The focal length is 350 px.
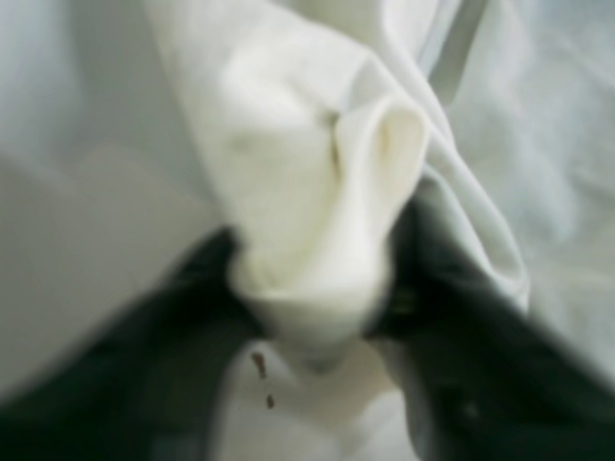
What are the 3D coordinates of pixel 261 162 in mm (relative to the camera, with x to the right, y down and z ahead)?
(-12, -18, 94)

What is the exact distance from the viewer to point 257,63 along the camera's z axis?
0.300ft

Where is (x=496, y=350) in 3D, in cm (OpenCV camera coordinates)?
(3.3, 2.1, 5.8)

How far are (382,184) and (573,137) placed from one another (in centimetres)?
11.9

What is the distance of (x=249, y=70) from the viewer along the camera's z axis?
0.299 feet

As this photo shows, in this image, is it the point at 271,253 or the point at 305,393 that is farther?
the point at 305,393

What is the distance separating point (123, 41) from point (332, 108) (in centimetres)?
5.7

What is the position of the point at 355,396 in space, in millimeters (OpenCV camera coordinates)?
(18, 63, 130)

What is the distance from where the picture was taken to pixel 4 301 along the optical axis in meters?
0.096

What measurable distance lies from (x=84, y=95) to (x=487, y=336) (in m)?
0.109

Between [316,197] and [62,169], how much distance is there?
6.6 centimetres

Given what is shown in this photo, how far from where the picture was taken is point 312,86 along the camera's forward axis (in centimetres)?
9.7

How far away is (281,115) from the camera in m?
0.095

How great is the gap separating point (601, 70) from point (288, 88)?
0.154 m

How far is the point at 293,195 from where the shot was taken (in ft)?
0.303

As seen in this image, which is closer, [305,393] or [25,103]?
[25,103]

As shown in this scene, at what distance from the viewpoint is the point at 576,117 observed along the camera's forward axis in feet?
0.492

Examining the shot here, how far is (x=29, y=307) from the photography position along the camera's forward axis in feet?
0.319

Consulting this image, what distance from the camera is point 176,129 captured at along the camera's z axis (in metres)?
0.097

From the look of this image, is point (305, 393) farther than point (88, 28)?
Yes

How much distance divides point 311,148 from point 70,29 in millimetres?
66
